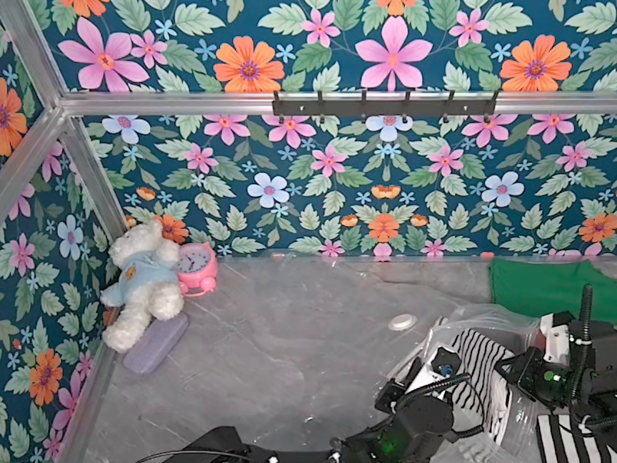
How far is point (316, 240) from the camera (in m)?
1.225
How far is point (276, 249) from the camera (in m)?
1.251
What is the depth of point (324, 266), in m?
1.211
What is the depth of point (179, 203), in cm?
114.7
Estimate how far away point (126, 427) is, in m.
0.961
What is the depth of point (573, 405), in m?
0.674
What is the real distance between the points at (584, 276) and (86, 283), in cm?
107.5
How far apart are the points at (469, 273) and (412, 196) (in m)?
0.227
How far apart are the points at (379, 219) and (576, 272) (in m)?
0.459
